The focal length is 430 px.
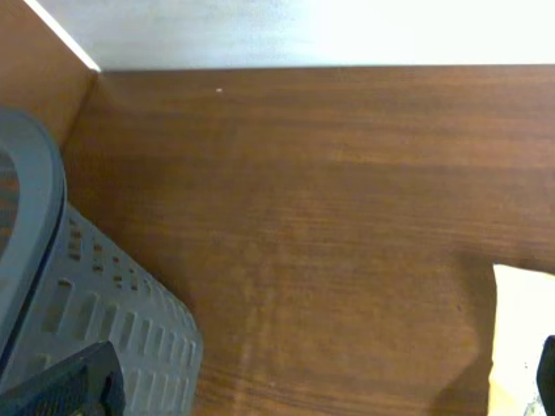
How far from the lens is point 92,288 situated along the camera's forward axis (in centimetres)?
25.8

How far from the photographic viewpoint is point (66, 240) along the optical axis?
0.24m

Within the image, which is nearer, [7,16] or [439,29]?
[439,29]

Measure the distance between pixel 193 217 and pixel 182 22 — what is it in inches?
10.35

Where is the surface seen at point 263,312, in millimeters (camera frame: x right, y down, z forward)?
(-13, 109, 449)

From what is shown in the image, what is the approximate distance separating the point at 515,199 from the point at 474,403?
21.0cm

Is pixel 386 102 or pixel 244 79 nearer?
pixel 386 102

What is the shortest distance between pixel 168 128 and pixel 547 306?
506 millimetres

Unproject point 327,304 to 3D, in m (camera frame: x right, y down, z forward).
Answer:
(0.053, 0.099, 0.432)

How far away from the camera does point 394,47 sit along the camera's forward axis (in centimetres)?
52.5

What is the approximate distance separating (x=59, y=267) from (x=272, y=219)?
28.7 cm

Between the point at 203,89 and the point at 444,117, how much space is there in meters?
0.34

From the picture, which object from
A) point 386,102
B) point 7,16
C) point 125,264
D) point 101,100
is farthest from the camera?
point 101,100

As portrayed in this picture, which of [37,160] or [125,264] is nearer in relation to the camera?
[37,160]

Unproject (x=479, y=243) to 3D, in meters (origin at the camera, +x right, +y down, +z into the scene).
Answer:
(0.207, 0.037, 0.411)

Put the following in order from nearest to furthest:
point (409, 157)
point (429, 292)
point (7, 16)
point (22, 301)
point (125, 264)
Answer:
1. point (22, 301)
2. point (125, 264)
3. point (429, 292)
4. point (409, 157)
5. point (7, 16)

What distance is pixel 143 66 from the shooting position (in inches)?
26.90

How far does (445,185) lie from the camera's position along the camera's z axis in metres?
0.45

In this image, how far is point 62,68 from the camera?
25.87 inches

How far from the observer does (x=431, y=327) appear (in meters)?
0.39

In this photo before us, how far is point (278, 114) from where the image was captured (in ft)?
1.86

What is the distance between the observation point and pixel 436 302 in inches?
15.71

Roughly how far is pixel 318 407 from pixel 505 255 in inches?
9.23
